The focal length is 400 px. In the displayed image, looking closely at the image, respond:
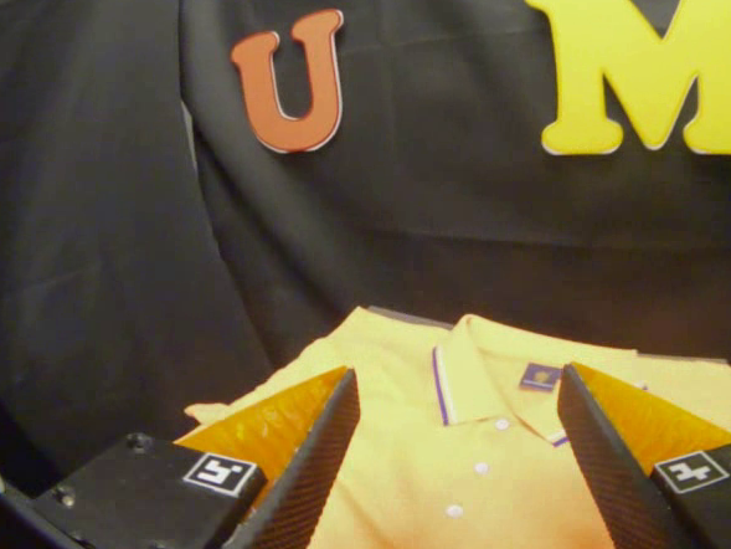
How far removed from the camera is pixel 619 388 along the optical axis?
0.367ft

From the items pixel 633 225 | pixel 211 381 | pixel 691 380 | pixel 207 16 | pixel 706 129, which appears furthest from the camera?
pixel 211 381

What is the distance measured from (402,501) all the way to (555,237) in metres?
0.559

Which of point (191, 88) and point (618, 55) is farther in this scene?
point (191, 88)

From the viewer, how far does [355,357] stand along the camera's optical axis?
0.348 meters

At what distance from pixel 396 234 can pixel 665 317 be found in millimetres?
555

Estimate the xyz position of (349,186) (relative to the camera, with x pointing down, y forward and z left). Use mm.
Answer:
(-198, 786, 36)

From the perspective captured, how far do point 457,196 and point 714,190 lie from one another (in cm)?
44.0

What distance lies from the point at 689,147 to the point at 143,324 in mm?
1176

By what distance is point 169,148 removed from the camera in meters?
0.847

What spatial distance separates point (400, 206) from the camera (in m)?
0.748

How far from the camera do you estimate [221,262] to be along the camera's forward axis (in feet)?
3.380

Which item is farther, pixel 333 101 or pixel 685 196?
pixel 333 101

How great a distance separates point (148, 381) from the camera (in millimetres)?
884

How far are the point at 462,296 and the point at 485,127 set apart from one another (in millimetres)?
387

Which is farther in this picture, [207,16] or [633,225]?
[207,16]

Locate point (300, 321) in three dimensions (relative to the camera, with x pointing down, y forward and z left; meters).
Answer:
(0.151, 1.111, 0.185)

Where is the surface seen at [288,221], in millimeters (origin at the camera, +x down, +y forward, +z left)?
(-135, 922, 183)

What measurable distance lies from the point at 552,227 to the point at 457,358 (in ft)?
1.391

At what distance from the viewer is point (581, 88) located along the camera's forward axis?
0.450 meters

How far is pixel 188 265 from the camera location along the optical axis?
95.3cm

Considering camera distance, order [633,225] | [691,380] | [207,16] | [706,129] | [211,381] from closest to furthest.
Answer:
1. [691,380]
2. [706,129]
3. [633,225]
4. [207,16]
5. [211,381]

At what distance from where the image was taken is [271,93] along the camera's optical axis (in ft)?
2.497
